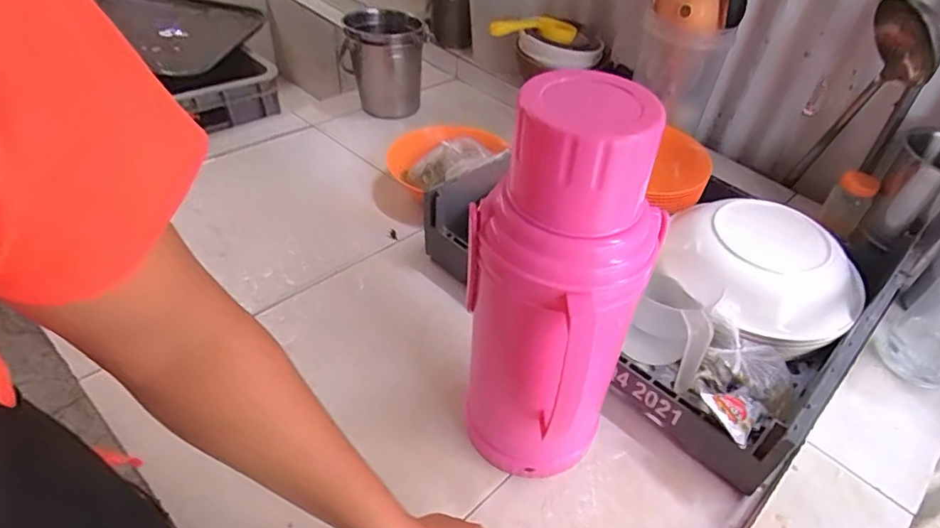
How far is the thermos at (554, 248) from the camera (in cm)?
48.1
